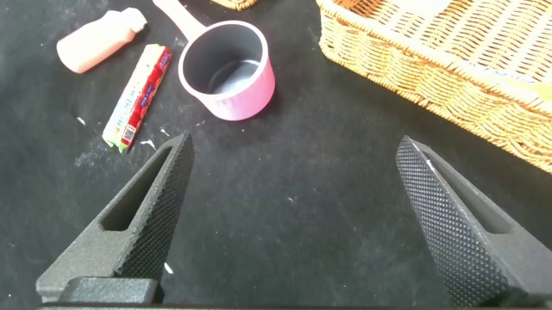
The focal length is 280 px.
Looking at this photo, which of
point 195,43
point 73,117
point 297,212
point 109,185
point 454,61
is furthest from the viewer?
point 73,117

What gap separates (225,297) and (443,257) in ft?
0.676

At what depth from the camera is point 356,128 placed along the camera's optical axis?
10.49 inches

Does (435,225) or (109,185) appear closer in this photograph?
(435,225)

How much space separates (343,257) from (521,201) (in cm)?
14.6

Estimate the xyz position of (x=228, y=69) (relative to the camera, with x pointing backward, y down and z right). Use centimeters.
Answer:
(-31.9, -10.1, -5.2)

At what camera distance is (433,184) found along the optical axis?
9.3 centimetres

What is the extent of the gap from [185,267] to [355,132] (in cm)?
20.5

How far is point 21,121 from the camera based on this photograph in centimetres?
36.7

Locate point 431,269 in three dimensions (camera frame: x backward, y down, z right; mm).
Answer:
(-216, 87, 123)

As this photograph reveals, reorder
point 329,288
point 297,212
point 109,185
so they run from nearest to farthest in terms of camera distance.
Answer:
point 329,288, point 297,212, point 109,185

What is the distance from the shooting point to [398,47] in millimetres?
217

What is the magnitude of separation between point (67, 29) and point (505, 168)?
56.4 cm

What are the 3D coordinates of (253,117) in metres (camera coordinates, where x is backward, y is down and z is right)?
(-0.295, -0.043, -0.022)

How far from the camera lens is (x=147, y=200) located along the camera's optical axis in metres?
0.090

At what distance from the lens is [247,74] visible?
12.31 inches

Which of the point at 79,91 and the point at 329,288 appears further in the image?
the point at 79,91

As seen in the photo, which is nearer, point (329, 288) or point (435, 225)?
point (435, 225)

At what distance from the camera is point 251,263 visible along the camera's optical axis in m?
0.249

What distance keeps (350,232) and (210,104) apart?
172 mm

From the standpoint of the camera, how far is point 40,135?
1.157ft

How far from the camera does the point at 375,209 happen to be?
0.787ft

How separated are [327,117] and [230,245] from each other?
0.153 metres
